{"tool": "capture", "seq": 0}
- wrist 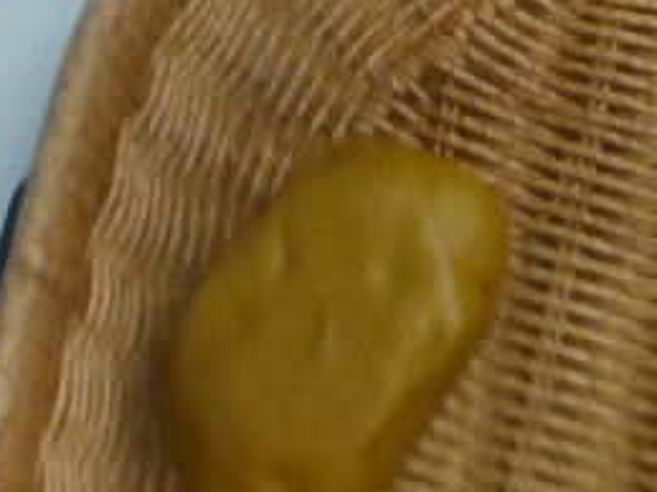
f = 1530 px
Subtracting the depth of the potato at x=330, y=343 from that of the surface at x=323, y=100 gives 2.2 inches.
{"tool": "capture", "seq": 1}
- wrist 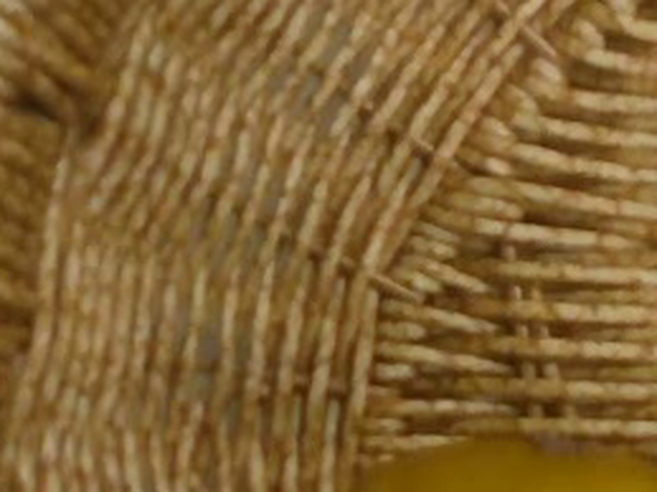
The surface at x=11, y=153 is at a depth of 6.4 inches.
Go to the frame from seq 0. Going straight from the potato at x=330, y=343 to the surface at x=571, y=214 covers 3.1 inches.
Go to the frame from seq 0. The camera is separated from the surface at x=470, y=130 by 14.2 inches.
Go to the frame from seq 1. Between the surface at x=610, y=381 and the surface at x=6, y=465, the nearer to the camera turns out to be the surface at x=6, y=465.
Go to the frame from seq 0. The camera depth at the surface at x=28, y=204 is 11.5 inches.
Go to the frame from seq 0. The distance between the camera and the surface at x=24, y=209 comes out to 11.6 inches.
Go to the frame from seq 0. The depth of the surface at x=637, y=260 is 13.8 inches.
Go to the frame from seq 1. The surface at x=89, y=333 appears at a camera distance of 7.2 inches.
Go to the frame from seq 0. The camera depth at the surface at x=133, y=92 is 12.4 inches.
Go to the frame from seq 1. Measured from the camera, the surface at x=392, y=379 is 8.3 inches away.
